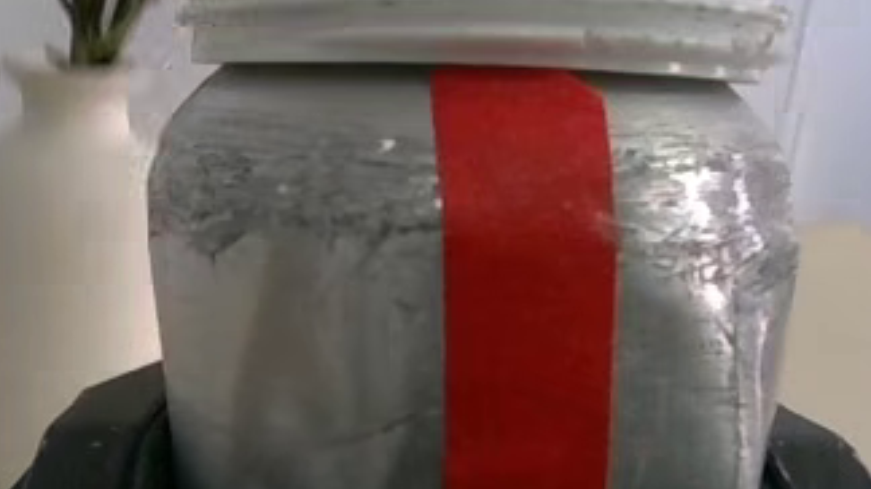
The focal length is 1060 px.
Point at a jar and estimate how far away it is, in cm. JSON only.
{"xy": [479, 248], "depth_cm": 6.2}
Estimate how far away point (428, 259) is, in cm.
6.2
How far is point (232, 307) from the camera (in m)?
0.068
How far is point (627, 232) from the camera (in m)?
0.062
